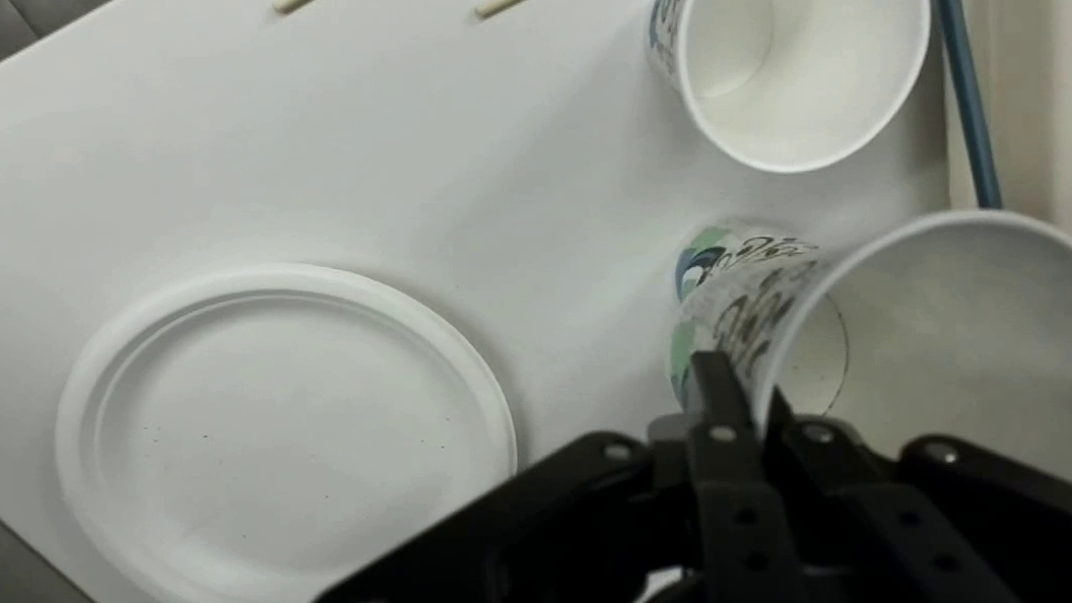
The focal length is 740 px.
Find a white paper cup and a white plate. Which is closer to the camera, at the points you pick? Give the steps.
White paper cup: pixel (788, 39), depth ≈ 34.2 cm
White plate: pixel (282, 427), depth ≈ 39.8 cm
Depths: 34.2 < 39.8
Closer to the camera: white paper cup
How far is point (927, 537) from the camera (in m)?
0.093
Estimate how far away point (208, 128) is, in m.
0.336
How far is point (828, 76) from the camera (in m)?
0.308
